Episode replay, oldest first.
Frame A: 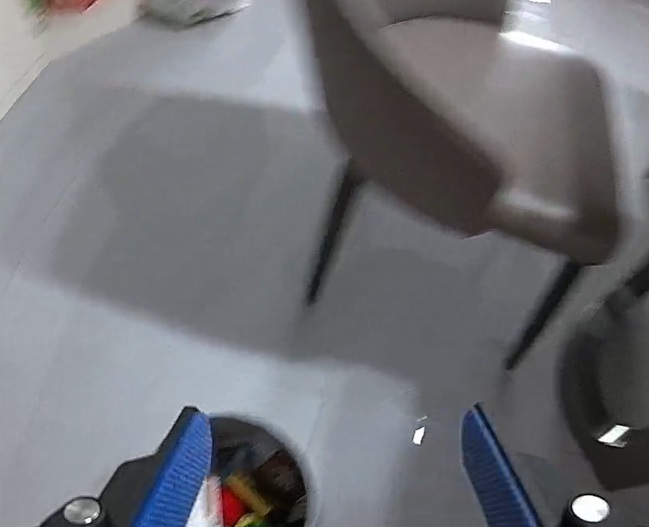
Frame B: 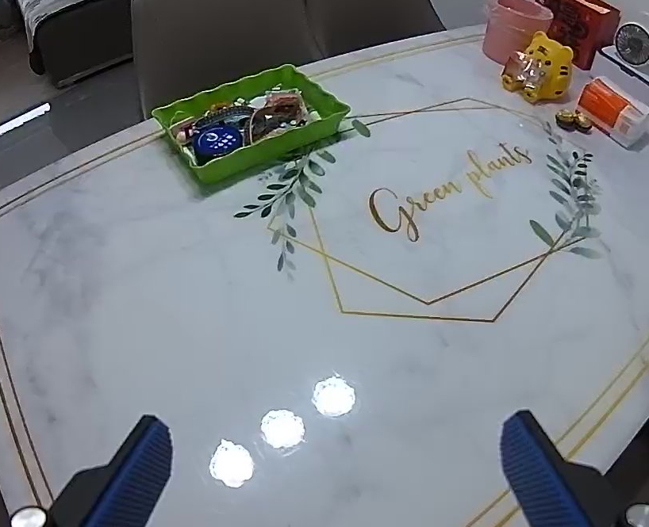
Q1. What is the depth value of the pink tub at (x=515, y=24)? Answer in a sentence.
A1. I'd estimate 82.8 centimeters.

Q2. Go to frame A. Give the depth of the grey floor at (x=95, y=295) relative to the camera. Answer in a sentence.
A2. The camera is 96.0 centimeters from the grey floor at (x=95, y=295).

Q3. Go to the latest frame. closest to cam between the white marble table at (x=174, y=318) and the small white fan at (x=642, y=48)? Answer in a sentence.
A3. That's the white marble table.

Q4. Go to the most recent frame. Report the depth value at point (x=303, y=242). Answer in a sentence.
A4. It's 57.8 centimeters away.

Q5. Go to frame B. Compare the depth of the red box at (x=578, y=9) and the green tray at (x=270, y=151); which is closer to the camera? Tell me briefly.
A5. The green tray, by the look of it.

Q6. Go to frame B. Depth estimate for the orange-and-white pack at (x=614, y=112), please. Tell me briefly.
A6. 73.9 centimeters, roughly.

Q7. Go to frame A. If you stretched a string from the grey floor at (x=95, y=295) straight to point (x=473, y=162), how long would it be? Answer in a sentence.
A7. It's about 81.7 centimeters.

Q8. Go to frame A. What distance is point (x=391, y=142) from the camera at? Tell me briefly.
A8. 52.2 centimeters from the camera.

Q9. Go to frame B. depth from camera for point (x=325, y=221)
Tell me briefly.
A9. Roughly 60.1 centimeters.

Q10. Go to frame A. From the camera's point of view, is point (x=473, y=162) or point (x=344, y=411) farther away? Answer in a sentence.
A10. Point (x=344, y=411) is deeper.

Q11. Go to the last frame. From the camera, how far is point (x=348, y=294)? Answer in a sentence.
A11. I'd say 53.1 centimeters.

